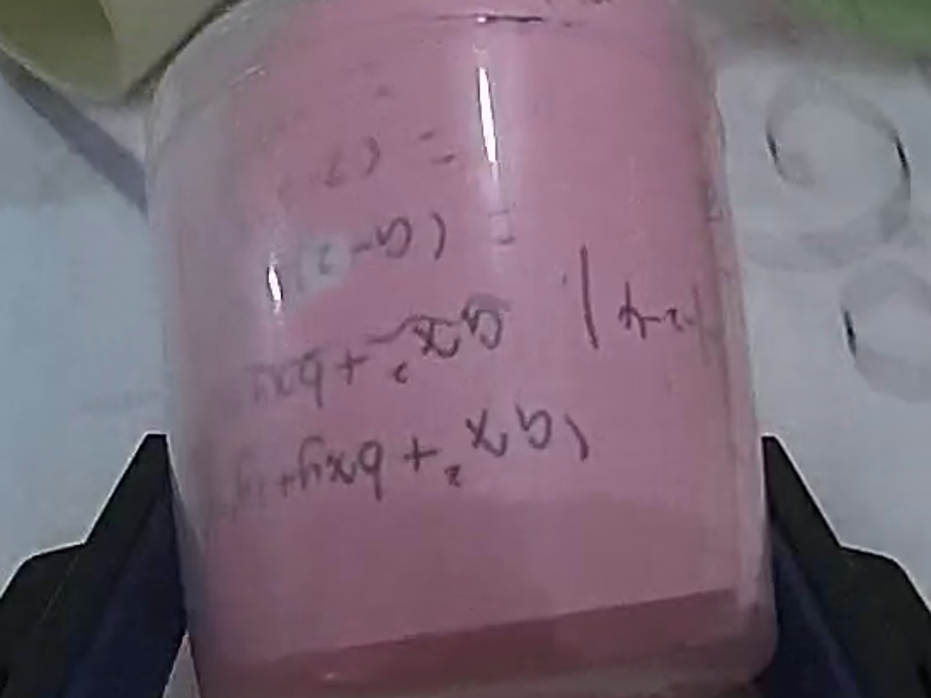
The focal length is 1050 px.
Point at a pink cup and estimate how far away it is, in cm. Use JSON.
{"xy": [441, 223], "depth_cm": 8.6}
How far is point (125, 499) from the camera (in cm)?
9.8
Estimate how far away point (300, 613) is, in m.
0.077
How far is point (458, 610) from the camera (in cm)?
7.5
